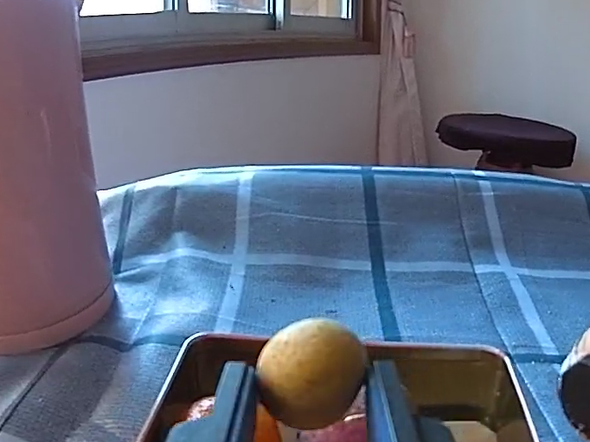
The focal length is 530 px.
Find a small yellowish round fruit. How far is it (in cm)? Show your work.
Location: (312, 369)
Edge pixels: (282, 421), (336, 322)
Size in pixels = sqrt((336 - 282)^2 + (421 - 322)^2) = 113 px
True size: about 2.6 cm
Distance from the camera = focal length * true size / size in pixels = 530 * 2.6 / 113 = 12.2 cm
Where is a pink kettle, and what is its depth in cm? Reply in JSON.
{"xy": [9, 252], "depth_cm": 28.5}
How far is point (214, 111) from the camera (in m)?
1.519
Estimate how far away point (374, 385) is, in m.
0.112
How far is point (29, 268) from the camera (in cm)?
29.4
